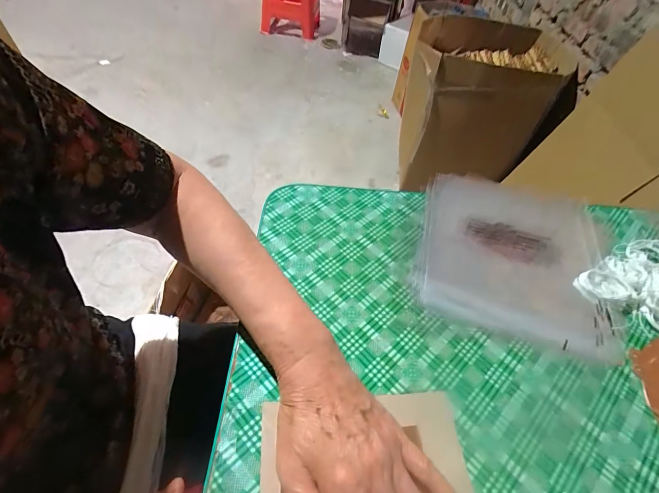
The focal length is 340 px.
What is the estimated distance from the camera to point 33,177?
8.32 inches

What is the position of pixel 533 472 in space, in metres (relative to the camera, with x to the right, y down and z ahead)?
(0.168, 0.186, 0.279)

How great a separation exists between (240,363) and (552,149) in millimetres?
1309

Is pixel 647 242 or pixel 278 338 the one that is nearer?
pixel 278 338

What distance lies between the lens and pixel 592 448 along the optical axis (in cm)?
29.3

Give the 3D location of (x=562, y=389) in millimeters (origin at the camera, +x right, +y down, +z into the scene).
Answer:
(221, 135, 322)

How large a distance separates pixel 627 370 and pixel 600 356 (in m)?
0.025

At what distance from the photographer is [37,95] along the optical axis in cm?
20.6

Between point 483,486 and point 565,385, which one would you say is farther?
point 565,385

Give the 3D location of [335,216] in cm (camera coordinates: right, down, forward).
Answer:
(0.8, -3.8, 43.2)

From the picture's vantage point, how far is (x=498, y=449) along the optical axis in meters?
0.289

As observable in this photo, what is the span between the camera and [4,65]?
0.628 feet

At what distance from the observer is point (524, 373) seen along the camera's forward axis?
32.7cm

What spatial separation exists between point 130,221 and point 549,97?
1.370 meters

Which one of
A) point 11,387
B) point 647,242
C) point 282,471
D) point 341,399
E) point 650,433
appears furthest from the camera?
point 647,242

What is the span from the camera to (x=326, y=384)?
25.7cm

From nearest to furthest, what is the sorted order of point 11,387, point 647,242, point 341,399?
point 11,387 → point 341,399 → point 647,242

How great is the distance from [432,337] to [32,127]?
0.354 m

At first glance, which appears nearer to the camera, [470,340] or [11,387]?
[11,387]

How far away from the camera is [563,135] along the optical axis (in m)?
1.138

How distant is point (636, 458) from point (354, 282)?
0.285m

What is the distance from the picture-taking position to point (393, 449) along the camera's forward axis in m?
0.247

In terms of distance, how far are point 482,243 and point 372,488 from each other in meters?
0.300
